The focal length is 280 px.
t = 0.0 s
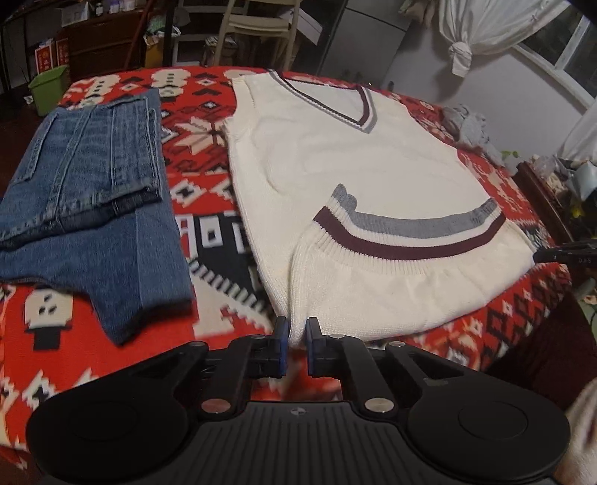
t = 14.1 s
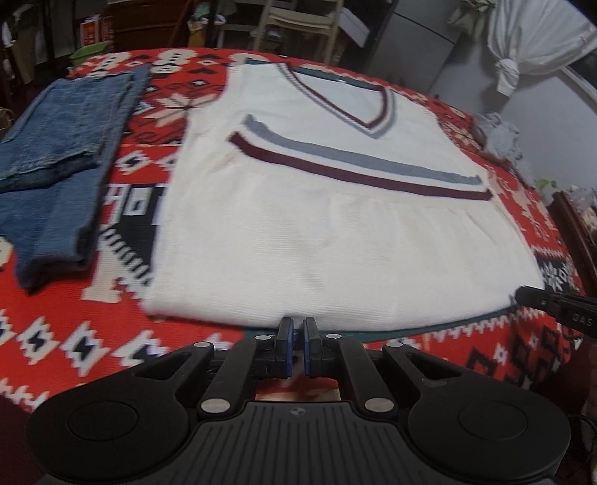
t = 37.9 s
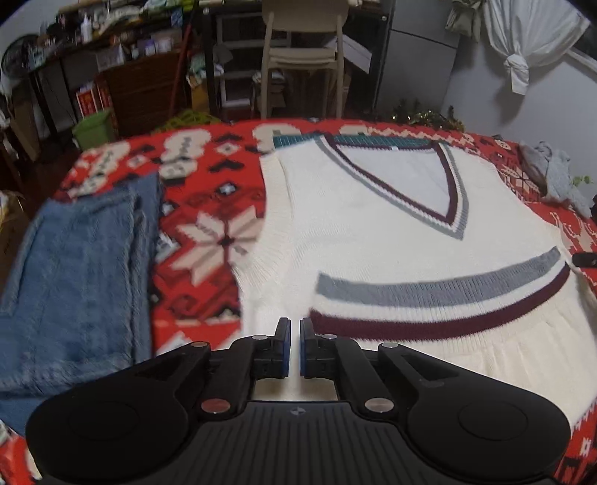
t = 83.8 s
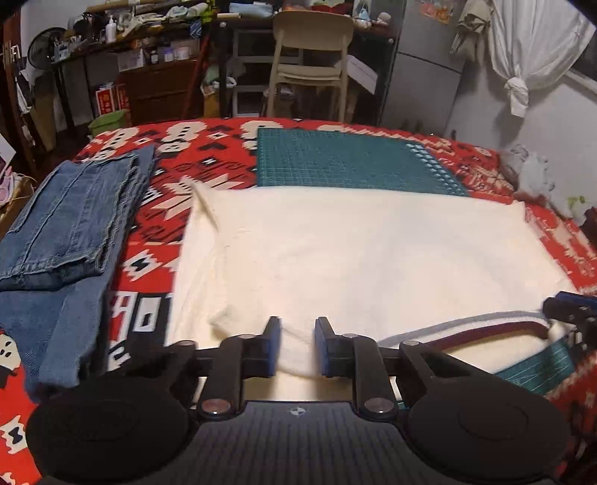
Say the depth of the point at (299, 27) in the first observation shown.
Roughly 118.4 centimetres from the viewpoint.
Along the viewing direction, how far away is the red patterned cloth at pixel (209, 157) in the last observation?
The depth is 33.8 centimetres.
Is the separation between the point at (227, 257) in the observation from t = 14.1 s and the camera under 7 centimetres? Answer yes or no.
No
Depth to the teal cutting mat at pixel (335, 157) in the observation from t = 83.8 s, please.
36.2 centimetres, roughly.
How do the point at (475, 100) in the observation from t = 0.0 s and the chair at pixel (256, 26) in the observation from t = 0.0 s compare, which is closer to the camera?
The nearer one is the chair at pixel (256, 26) in the observation from t = 0.0 s.
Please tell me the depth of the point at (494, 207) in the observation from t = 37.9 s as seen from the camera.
Estimated at 28.8 centimetres.
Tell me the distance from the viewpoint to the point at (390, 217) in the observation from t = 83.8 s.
I'd estimate 25.6 centimetres.
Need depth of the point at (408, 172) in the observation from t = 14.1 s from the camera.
Its depth is about 28.3 centimetres.
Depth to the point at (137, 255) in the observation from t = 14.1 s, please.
17.0 centimetres.
